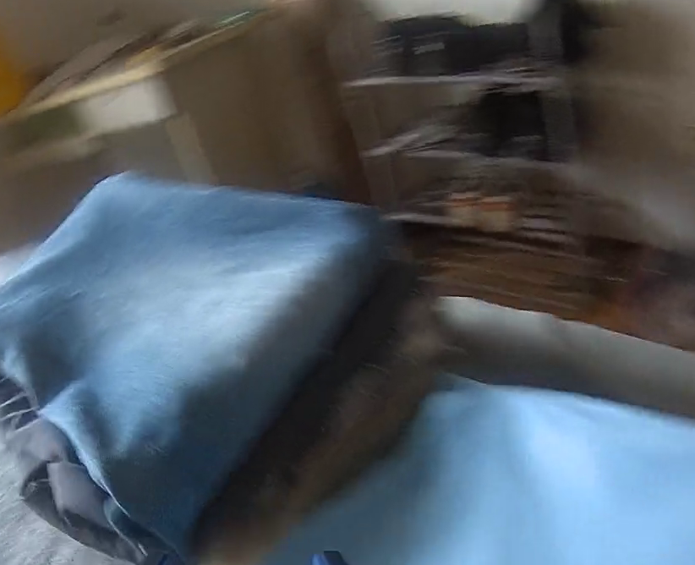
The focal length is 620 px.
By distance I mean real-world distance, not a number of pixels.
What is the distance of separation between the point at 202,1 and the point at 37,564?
1.560m

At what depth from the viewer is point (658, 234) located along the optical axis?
1.317 metres

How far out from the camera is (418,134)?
1457 millimetres

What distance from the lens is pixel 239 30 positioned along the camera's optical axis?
4.282 feet

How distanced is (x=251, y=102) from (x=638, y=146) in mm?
837

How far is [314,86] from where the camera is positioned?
1.477 meters

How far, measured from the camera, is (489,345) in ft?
1.723

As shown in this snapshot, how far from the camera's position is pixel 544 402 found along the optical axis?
1.024ft

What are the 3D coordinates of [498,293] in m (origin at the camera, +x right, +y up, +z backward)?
(0.344, -0.015, -1.422)

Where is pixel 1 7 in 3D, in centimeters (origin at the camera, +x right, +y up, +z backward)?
(-95.7, 87.7, -155.1)

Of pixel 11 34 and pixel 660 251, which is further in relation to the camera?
pixel 11 34

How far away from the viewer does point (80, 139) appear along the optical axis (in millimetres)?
1497

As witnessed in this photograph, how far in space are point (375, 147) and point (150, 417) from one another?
1271 mm

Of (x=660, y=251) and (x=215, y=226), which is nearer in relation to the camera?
(x=215, y=226)

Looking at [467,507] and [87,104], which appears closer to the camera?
[467,507]

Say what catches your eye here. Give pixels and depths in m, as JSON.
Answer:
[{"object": "shelf", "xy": [443, 79], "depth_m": 1.189}]

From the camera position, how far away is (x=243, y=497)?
10.96 inches

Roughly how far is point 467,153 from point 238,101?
1.625ft
